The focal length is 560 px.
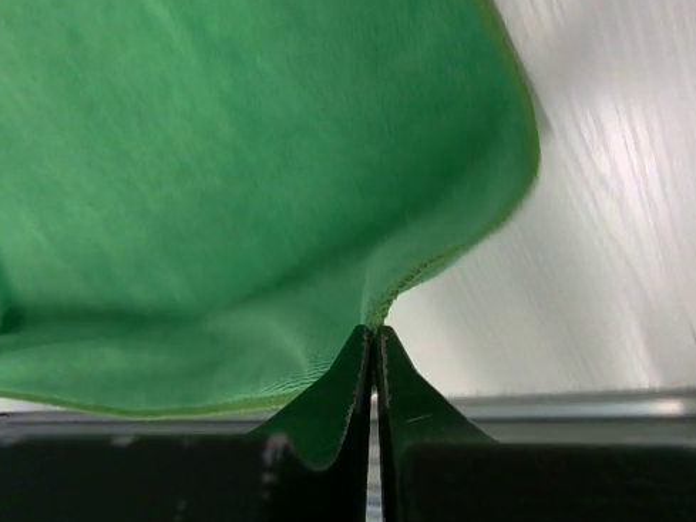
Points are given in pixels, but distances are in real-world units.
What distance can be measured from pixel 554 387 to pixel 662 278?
88 millimetres

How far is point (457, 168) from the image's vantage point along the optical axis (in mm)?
235

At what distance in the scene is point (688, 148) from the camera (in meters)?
0.191

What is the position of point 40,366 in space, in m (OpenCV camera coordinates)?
(-0.243, 0.083, 0.450)

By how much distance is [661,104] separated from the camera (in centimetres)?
18.7

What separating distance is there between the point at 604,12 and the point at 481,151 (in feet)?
0.220

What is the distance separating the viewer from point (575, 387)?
27.8cm

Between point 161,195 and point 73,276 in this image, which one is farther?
point 73,276

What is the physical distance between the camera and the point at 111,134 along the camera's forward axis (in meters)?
0.317

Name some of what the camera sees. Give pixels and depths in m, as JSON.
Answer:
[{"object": "green towel", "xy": [207, 168], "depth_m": 0.298}]

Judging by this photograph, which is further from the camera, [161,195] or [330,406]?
[161,195]

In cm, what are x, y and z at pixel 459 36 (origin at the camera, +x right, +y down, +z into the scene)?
(4.1, -8.3, 20.4)

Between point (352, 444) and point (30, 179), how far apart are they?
1.239 ft

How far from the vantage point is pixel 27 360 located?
45.5 cm

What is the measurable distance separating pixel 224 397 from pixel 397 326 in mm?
136

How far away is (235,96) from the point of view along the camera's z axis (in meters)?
0.263

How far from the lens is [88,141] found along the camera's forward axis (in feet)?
1.079

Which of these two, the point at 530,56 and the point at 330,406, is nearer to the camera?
the point at 330,406
